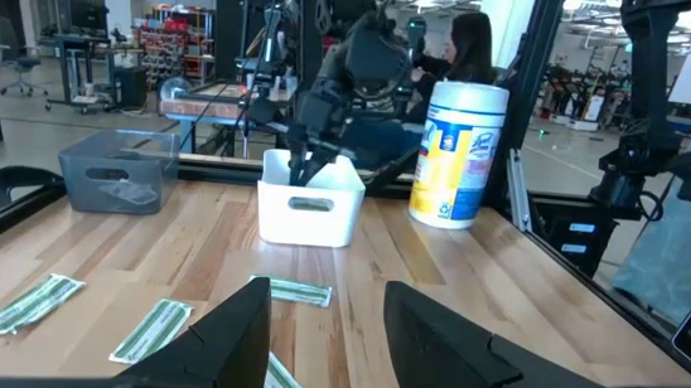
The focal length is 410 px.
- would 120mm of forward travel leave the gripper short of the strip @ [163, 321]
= Yes.
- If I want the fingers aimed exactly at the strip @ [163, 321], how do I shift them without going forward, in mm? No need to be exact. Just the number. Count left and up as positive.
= (135, -150)
